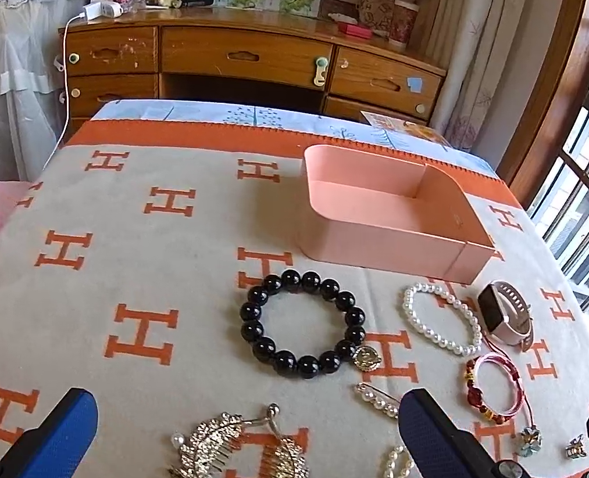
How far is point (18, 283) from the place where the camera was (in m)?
0.225

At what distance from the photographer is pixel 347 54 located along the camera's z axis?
92.1 cm

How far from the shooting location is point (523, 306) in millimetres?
302

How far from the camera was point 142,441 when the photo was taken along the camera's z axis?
16.8 centimetres

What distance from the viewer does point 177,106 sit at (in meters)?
0.505

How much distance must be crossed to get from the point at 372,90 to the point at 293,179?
75.0 cm

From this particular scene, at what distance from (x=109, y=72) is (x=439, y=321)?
1.105 meters

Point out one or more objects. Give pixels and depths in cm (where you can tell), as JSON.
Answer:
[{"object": "black bead bracelet", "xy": [302, 324]}, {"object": "pearl hairpin", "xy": [377, 400], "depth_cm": 21.5}, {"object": "pink watch", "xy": [508, 316]}, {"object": "white pearl bracelet", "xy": [441, 319]}, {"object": "pink open box", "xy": [392, 214], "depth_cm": 38.0}, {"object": "red cord bracelet", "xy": [493, 391]}]

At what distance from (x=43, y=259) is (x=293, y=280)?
21.1cm

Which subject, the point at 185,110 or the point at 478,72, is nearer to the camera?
the point at 185,110

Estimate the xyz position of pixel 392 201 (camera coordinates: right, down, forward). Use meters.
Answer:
(0.112, -0.045, 0.400)

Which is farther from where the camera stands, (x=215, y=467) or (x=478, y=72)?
(x=478, y=72)

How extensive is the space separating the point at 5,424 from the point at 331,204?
34.4 centimetres

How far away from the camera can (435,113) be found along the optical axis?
3.345 feet

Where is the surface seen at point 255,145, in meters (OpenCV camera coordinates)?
(-0.046, -0.118, 0.439)

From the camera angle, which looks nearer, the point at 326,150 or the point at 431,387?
the point at 431,387

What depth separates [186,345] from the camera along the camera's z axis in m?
0.222

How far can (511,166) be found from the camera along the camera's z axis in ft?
2.770
